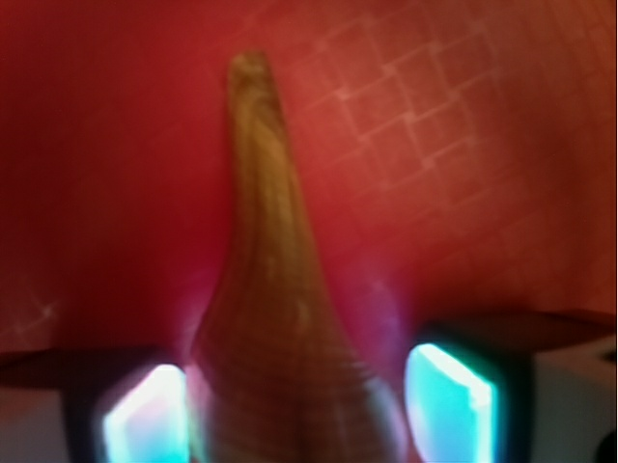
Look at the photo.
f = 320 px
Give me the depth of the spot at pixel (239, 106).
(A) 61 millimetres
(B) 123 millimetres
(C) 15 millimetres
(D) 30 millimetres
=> (A) 61 millimetres
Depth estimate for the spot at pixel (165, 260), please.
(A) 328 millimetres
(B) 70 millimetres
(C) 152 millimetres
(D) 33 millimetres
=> (B) 70 millimetres
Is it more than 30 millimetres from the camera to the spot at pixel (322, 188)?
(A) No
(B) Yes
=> (B) Yes
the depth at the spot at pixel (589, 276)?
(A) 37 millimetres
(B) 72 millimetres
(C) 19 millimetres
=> (B) 72 millimetres
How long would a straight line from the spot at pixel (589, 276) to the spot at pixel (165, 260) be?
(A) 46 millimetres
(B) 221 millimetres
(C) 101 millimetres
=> (C) 101 millimetres
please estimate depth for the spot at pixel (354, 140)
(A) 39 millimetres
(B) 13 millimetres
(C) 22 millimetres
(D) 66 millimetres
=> (D) 66 millimetres
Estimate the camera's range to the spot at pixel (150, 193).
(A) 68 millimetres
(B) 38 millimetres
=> (A) 68 millimetres
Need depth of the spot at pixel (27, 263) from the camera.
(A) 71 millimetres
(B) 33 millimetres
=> (A) 71 millimetres
